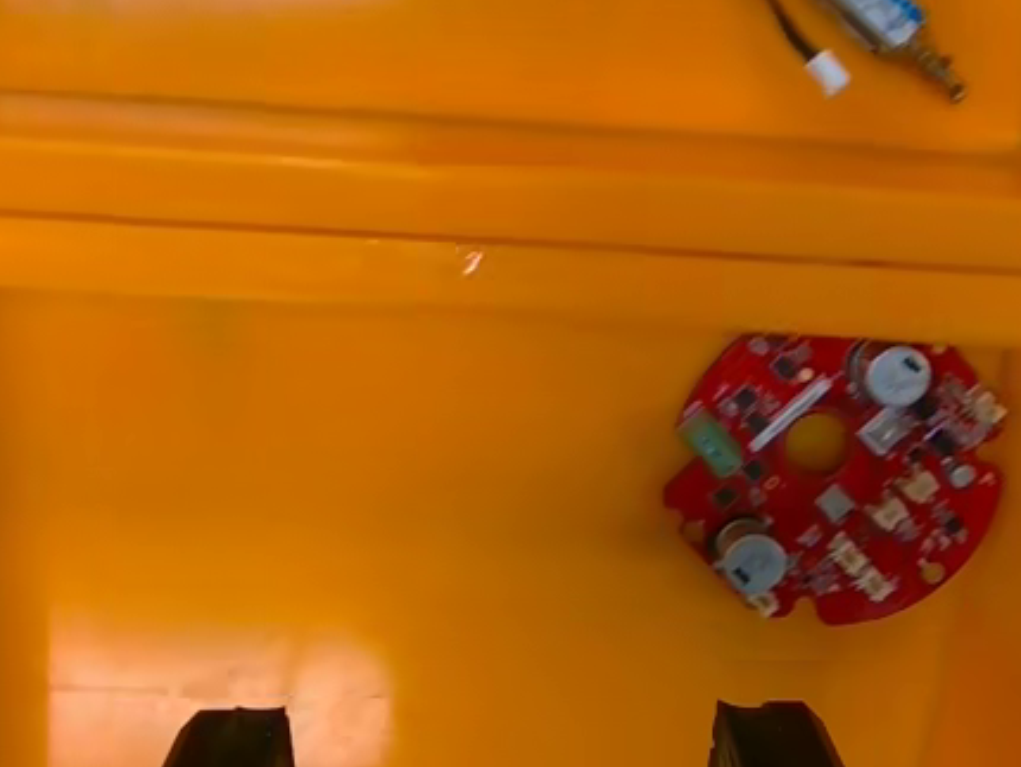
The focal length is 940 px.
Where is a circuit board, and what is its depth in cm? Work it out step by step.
Pixel: (910, 490)
Edges: (687, 467), (997, 495)
Apparent size = sqrt((997 - 687)**2 + (495 - 467)**2) = 311 px
Actual size ~ 8.7 cm
Distance = focal length * actual size / apparent size = 940 * 8.7 / 311 = 26.3 cm
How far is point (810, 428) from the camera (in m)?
0.263
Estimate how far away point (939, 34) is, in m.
0.244
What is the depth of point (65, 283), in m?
0.184
